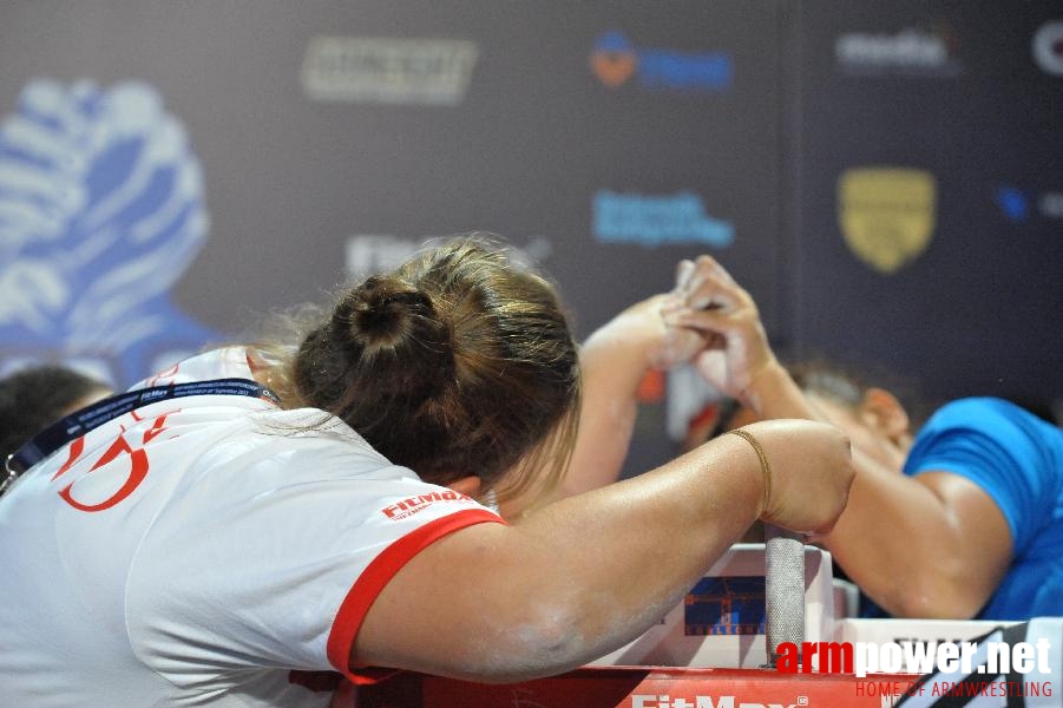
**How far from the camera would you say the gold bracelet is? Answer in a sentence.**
In this image, the depth of the gold bracelet is roughly 1182 millimeters.

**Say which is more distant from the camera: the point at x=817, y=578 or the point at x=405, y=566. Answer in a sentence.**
Between the point at x=405, y=566 and the point at x=817, y=578, the one that lies farther from the camera is the point at x=817, y=578.

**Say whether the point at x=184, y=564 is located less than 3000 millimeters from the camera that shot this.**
yes

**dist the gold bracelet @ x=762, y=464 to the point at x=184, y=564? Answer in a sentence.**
The Euclidean distance from the gold bracelet @ x=762, y=464 to the point at x=184, y=564 measures 400 millimeters.

